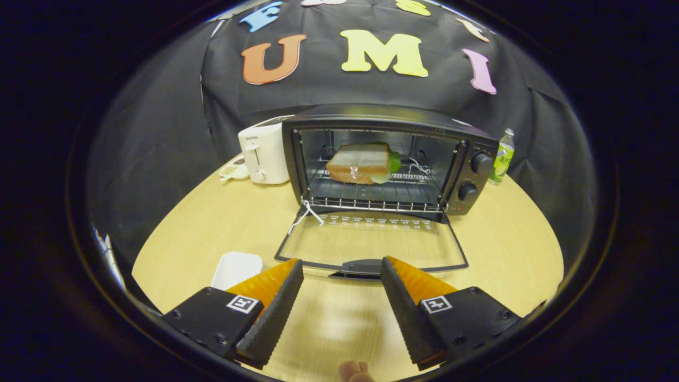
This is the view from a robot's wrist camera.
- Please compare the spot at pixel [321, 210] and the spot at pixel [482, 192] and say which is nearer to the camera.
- the spot at pixel [321, 210]
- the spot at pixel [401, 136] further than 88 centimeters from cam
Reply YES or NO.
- NO
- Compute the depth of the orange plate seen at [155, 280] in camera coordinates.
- I don't see an orange plate.
